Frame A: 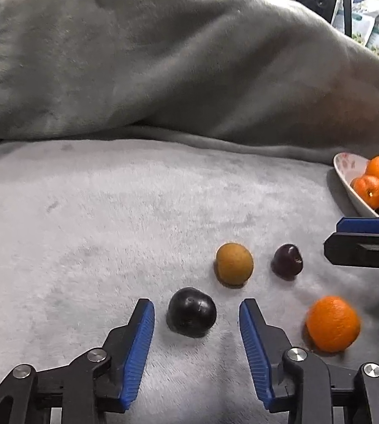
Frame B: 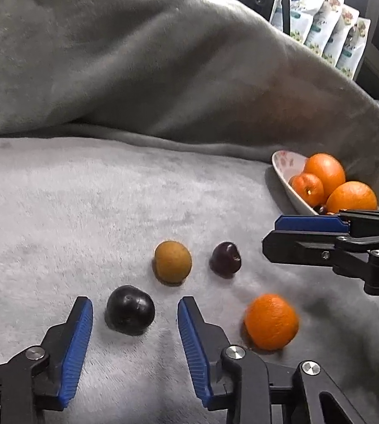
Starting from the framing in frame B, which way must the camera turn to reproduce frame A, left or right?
left
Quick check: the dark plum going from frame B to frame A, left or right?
right
